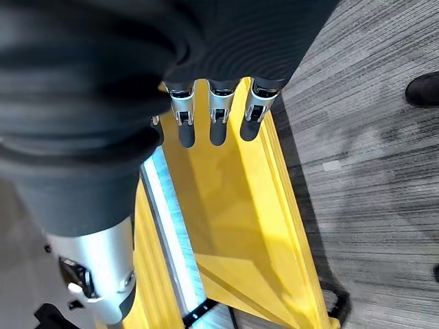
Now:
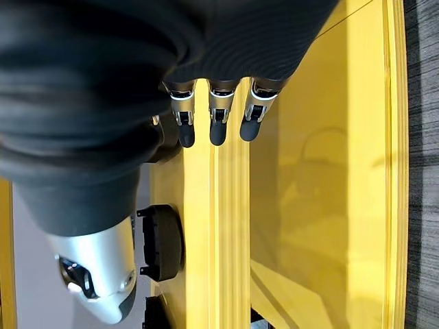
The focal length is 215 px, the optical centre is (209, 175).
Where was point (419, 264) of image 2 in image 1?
[312, 209]
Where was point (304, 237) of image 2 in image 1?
[227, 218]
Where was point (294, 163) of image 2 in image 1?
[202, 157]
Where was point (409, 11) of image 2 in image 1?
hidden
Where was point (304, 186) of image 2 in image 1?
[215, 175]
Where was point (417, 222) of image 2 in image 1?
[301, 178]
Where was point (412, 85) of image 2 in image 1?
hidden
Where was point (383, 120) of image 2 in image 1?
hidden
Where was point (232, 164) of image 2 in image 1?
hidden
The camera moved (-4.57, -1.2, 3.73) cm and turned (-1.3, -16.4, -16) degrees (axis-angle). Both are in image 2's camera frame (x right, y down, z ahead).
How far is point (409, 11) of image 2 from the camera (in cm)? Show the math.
In image 1: hidden, so can't triangulate
Depth by eye ≈ 43.5 cm
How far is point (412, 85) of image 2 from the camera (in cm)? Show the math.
In image 1: hidden, so can't triangulate
Depth by eye ≈ 44.1 cm
